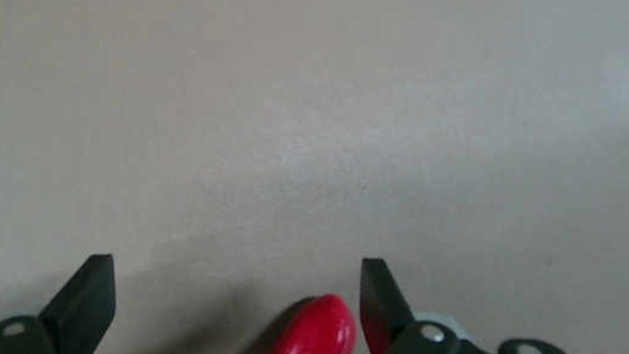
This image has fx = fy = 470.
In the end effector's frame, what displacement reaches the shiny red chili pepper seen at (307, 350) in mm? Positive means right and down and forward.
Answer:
[26, 31, 12]
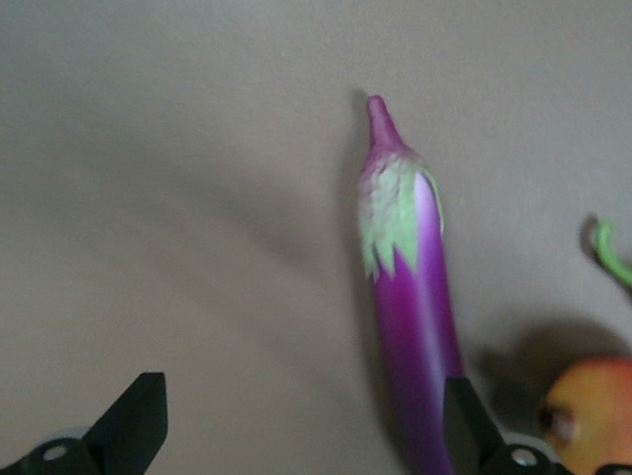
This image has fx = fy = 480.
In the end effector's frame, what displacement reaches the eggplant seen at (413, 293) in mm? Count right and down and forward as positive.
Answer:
[43, -28, 45]
